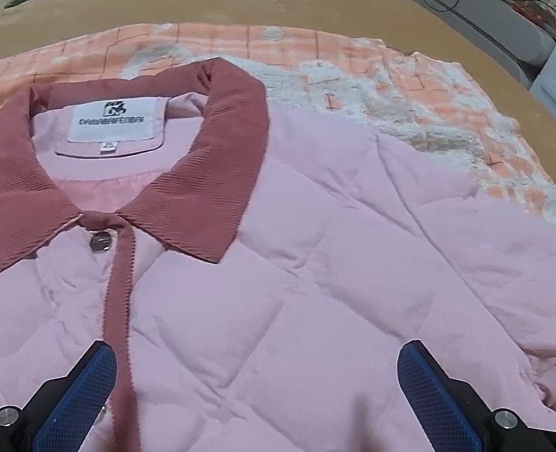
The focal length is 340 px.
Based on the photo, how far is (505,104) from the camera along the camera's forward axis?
0.44 meters

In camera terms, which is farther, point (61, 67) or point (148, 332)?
point (61, 67)

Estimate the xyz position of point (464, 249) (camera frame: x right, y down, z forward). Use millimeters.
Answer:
(123, 13, 203)

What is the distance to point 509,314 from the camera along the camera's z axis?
0.17 meters

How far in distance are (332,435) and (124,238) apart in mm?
149

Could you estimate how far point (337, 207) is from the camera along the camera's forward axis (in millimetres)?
212

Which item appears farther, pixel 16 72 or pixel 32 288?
pixel 16 72

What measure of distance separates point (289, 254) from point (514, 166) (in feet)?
1.01

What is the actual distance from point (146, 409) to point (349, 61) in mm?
388

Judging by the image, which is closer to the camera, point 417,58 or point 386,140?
point 386,140

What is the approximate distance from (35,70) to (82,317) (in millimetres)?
337

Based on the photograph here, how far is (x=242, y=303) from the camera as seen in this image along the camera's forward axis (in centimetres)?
16.8

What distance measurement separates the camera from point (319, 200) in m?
0.21

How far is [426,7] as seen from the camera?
138.2 cm

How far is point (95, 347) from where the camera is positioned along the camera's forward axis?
0.309 feet

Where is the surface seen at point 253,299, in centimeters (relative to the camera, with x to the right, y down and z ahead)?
(-1.2, 3.7, 17.0)

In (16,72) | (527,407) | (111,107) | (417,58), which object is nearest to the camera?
(527,407)

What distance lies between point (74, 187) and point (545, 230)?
370 mm

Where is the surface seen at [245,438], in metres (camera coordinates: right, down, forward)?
(-0.013, 0.092, 0.129)

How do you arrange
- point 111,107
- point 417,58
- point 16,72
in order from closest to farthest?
1. point 111,107
2. point 16,72
3. point 417,58

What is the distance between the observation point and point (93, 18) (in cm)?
41.4

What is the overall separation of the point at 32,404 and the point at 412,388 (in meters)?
0.11

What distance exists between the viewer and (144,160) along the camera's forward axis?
0.22 meters
